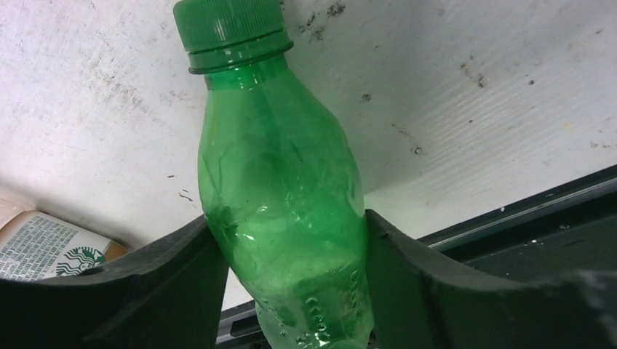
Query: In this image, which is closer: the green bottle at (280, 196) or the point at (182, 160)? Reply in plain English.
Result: Between the green bottle at (280, 196) and the point at (182, 160), the one more in the foreground is the green bottle at (280, 196).
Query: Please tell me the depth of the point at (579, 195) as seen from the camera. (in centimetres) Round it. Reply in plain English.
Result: The point at (579, 195) is at a depth of 15 centimetres.
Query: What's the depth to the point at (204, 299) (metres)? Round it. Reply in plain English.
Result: The point at (204, 299) appears at a camera distance of 0.11 metres.
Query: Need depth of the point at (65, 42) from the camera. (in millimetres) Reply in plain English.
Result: From where the picture was taken, the point at (65, 42) is about 119 millimetres away.
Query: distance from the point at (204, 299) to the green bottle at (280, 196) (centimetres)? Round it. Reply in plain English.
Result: distance from the point at (204, 299) to the green bottle at (280, 196) is roughly 5 centimetres
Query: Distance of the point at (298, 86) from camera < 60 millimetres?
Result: No.
